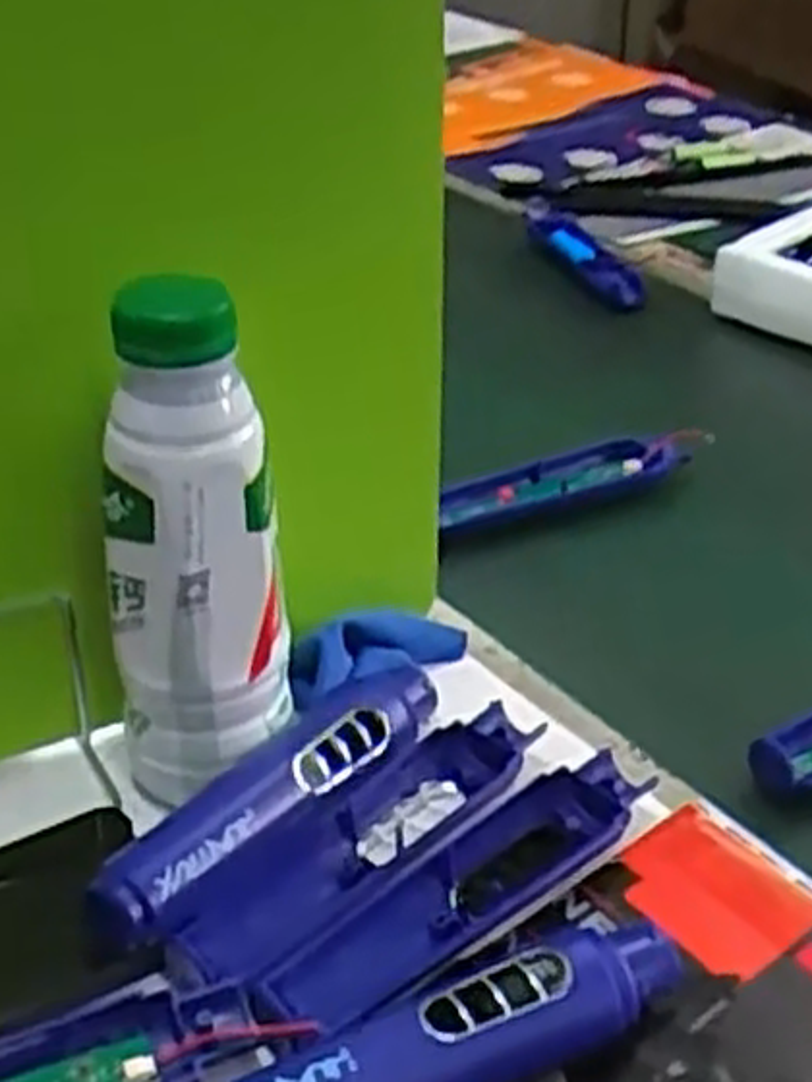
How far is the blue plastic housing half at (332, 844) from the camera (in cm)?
49.9
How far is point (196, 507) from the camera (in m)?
0.46
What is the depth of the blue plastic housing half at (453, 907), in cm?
48.0
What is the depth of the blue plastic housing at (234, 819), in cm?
50.5
